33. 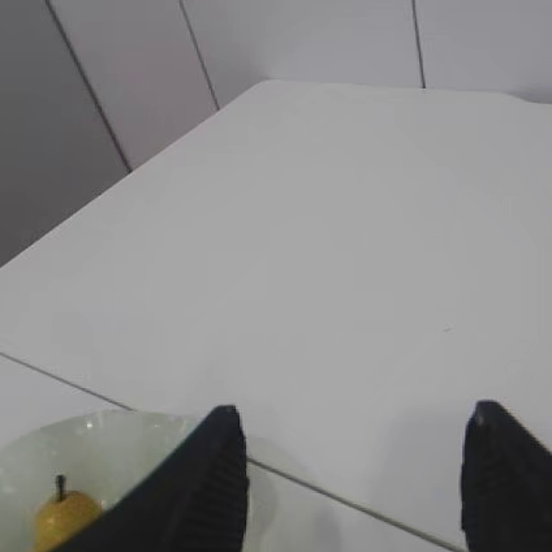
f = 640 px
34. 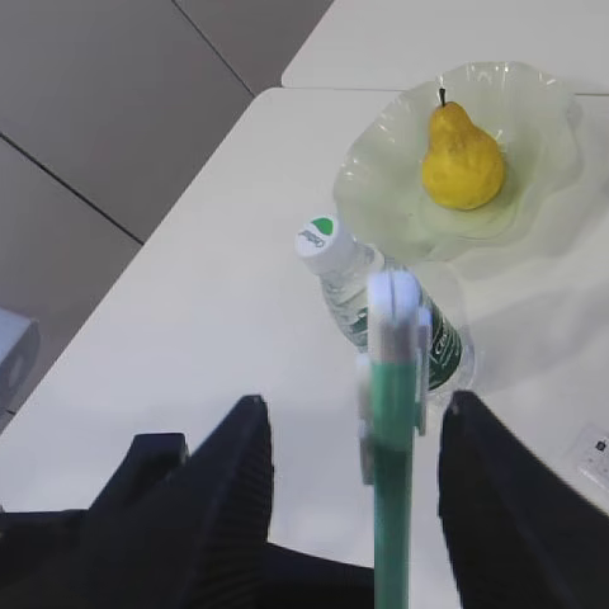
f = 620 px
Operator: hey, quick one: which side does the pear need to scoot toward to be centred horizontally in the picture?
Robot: left
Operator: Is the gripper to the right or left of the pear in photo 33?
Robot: right
